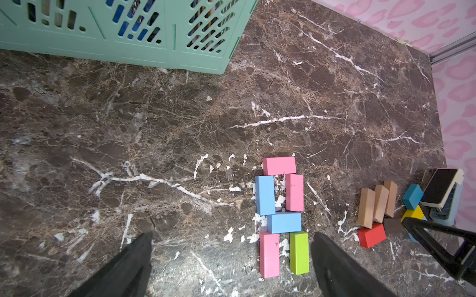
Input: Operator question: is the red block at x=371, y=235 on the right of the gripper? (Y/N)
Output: Y
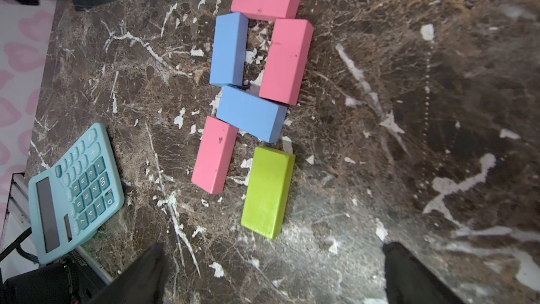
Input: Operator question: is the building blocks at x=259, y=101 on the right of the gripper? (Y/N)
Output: N
